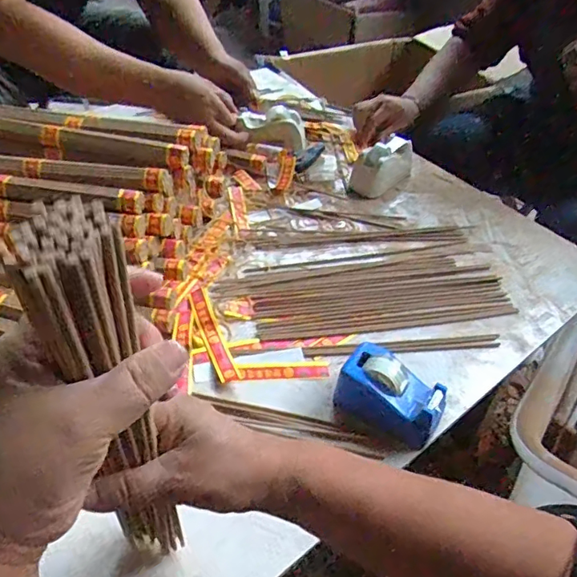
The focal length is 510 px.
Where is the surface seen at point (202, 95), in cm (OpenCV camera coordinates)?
(-12.8, -28.7, 76.6)

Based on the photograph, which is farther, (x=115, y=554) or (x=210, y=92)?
(x=210, y=92)

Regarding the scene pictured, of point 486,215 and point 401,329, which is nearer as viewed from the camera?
point 401,329

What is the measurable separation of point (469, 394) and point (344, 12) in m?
1.795

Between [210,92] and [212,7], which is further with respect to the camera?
[212,7]

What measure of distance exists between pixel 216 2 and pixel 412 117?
1.860 meters

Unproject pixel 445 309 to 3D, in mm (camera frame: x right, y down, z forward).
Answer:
(189, 26, 613)

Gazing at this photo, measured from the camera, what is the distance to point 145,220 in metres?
0.567

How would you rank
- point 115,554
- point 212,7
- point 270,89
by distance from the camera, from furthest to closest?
point 212,7
point 270,89
point 115,554

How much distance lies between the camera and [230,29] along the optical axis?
7.753 ft

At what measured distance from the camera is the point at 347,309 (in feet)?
1.988

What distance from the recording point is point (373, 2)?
177.2 centimetres

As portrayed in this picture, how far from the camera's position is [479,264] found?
26.61 inches

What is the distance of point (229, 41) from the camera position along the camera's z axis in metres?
2.386

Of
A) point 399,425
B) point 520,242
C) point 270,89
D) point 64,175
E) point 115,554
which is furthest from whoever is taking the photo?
point 270,89

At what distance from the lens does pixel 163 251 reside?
23.29 inches

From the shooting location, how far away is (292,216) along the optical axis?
28.57 inches

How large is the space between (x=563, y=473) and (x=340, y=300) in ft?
1.091

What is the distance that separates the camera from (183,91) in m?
0.776

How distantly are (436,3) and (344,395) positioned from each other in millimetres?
1466

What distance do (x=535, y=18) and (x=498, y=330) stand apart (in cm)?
67.5

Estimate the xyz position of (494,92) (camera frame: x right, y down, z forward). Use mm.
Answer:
(439, -419, 1084)

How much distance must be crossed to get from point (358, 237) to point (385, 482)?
444mm
